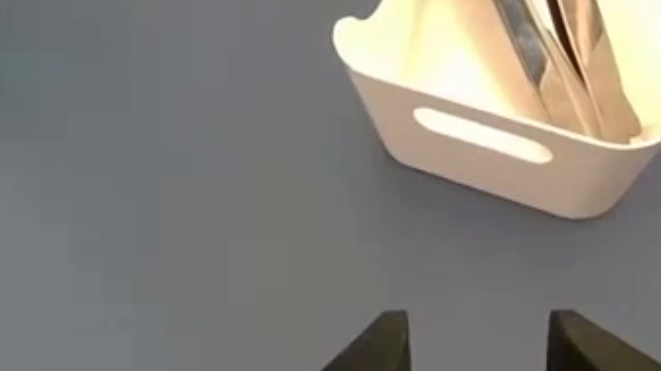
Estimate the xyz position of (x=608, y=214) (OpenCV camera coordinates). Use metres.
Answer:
(0.132, 0.013, 0.290)

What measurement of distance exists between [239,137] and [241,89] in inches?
1.19

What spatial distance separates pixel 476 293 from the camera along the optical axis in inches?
11.26

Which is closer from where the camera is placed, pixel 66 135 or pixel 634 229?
pixel 634 229

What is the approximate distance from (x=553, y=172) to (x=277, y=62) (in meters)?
0.176

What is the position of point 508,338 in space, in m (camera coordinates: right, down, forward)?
(0.079, 0.068, 0.273)

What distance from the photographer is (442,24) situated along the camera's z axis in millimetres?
348

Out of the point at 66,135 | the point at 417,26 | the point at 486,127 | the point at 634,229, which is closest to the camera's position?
the point at 486,127

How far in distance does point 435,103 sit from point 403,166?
78mm

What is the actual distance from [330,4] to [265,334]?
193mm

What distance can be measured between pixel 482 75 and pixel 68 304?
0.774 feet

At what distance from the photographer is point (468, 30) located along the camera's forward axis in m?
0.347

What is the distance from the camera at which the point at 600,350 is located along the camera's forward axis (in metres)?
0.083

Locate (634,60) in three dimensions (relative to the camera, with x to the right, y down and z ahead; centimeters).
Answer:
(15.8, -6.5, 32.3)

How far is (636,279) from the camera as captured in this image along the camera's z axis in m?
0.273

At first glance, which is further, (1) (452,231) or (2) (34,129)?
(2) (34,129)

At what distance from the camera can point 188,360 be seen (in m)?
0.299

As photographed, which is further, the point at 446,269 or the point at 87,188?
the point at 87,188

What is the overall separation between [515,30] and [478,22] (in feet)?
0.139

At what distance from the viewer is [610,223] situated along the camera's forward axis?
288 mm

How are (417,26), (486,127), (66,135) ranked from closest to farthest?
1. (486,127)
2. (417,26)
3. (66,135)

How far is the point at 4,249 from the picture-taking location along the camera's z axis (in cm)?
34.6

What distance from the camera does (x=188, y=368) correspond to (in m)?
0.297
